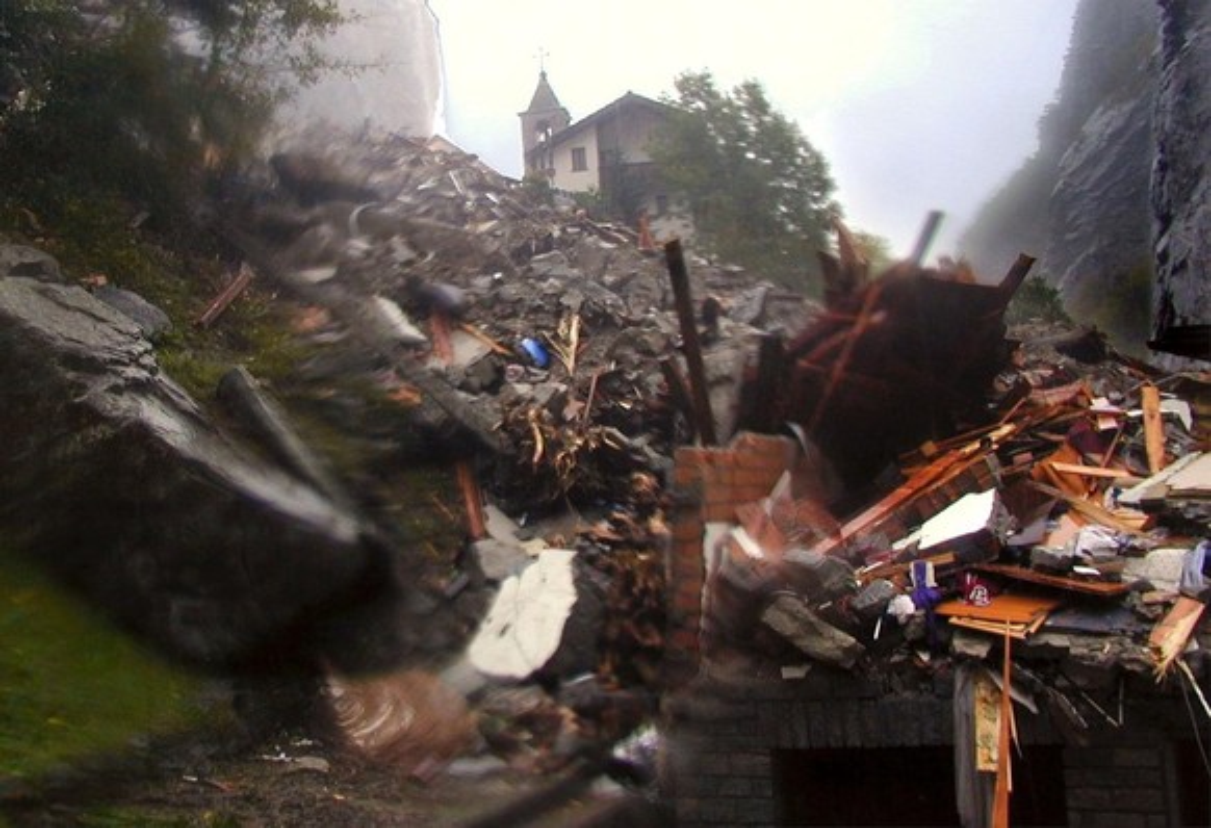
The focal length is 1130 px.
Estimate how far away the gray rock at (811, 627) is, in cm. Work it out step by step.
Edge pixels: (767, 602), (856, 664)
Physical span: about 32.0 cm
Apparent span = sqrt((856 - 767)^2 + (664 - 602)^2) = 108 px
Distance = focal length * physical span / apparent span = 1130 * 32.0 / 108 = 334.8 cm
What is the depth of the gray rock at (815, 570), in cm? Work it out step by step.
Edge pixels: (784, 571), (856, 576)
Physical span: about 21.9 cm
Apparent span = sqrt((856 - 784)^2 + (576 - 571)^2) = 72 px
Distance = focal length * physical span / apparent span = 1130 * 21.9 / 72 = 343.7 cm
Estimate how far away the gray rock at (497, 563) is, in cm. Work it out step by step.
Edge pixels: (471, 557), (531, 557)
Physical span: about 21.2 cm
Apparent span = 531 - 471 = 60 px
Distance = focal length * physical span / apparent span = 1130 * 21.2 / 60 = 399.3 cm
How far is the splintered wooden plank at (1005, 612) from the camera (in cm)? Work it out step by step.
Edge pixels: (936, 609), (1056, 609)
Physical span: about 34.9 cm
Apparent span = 1056 - 936 = 120 px
Distance = focal length * physical span / apparent span = 1130 * 34.9 / 120 = 328.6 cm
